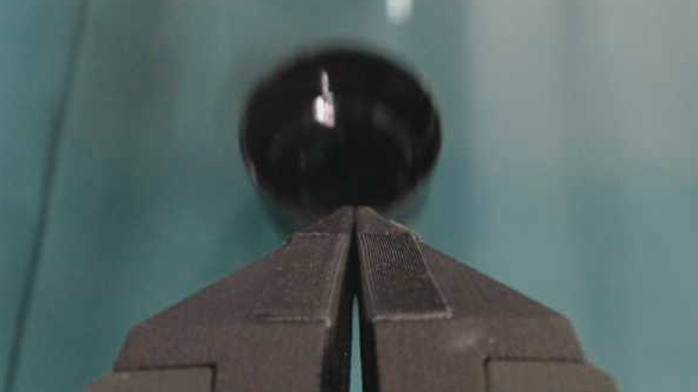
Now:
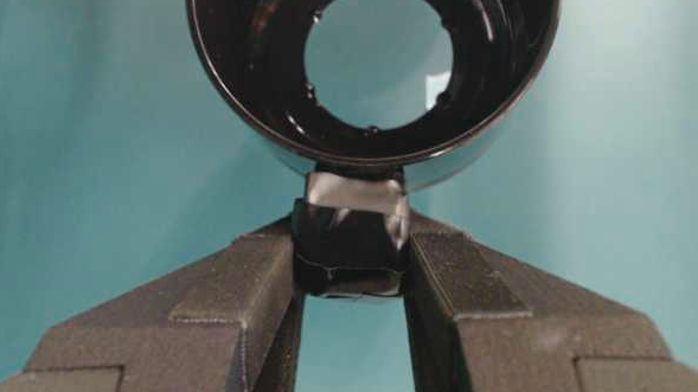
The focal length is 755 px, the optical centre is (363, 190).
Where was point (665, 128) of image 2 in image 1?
[553, 3]
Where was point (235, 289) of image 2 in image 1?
on the gripper
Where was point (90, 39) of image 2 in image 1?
out of view
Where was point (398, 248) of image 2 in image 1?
moved
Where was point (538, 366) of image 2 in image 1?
on the gripper
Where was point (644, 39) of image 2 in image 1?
out of view
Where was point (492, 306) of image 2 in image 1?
on the gripper
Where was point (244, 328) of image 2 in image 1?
on the gripper
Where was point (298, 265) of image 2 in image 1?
on the gripper
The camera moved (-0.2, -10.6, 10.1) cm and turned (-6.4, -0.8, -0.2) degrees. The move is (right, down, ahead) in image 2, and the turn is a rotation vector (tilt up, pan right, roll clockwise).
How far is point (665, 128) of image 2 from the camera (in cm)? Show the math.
In image 1: (553, 3)
Lens distortion: small
Without the rotation = (553, 3) rotated by (6.4, 0.8, 0.2) degrees = (572, -90)
Parallax in y = -90 − 128 = -218 px
Pixels from centre = -90 − 190 = -280 px
Depth = (focal length × move down − pixels from centre × move ahead) ÷ parallax = (755 × (-10.6) − (-280) × 10.1) ÷ (-218) = (-8003 − (-2828)) ÷ (-218) = -5175 ÷ (-218) = 23.7 cm
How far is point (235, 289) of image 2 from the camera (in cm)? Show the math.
In image 1: it moves with the camera, so can't triangulate
Depth ≈ 10.1 cm
